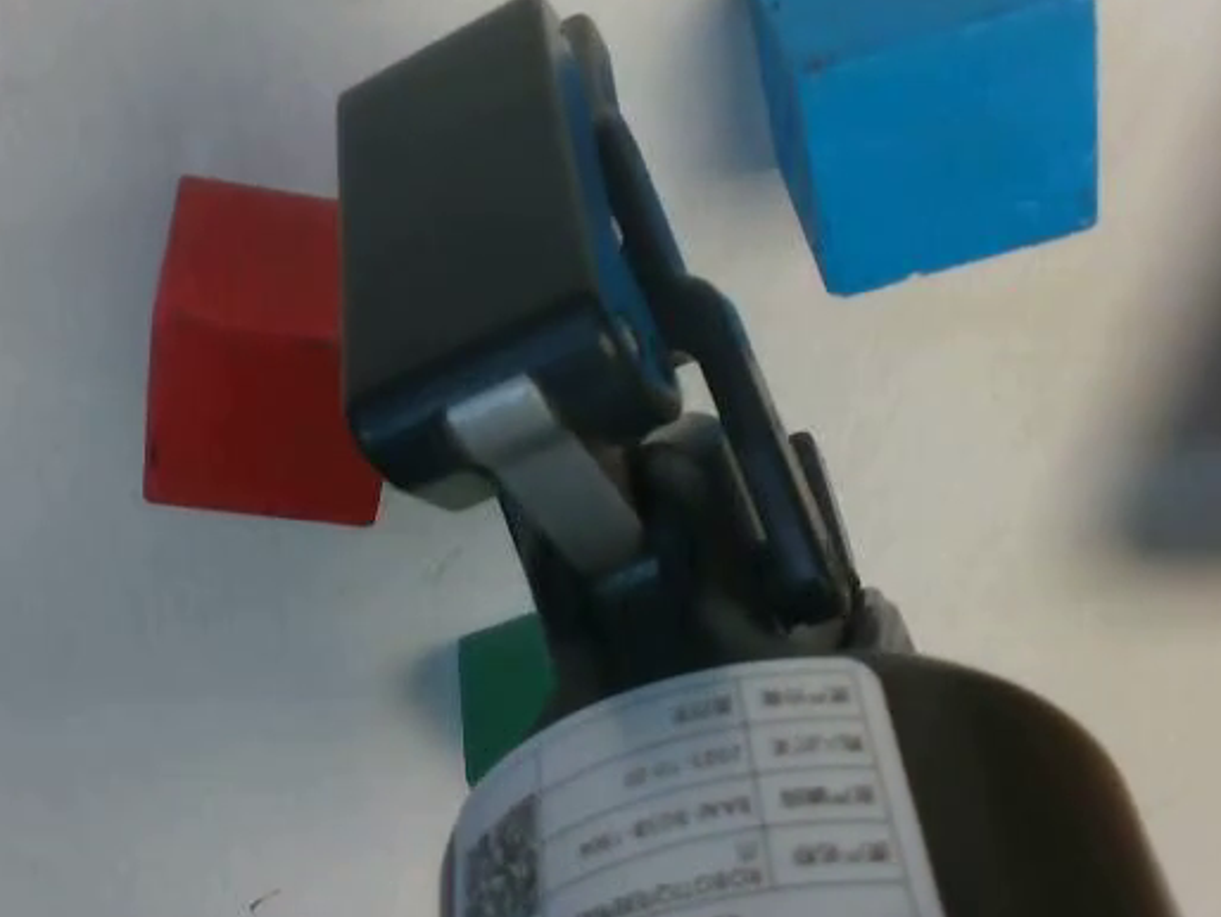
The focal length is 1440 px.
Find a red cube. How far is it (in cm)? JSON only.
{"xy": [252, 378], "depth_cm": 28.1}
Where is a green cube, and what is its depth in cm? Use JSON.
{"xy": [502, 690], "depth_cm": 39.1}
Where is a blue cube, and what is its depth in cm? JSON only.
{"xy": [925, 81], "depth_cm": 24.5}
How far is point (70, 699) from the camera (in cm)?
41.9
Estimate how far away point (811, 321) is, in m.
0.341
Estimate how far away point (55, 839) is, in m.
0.465
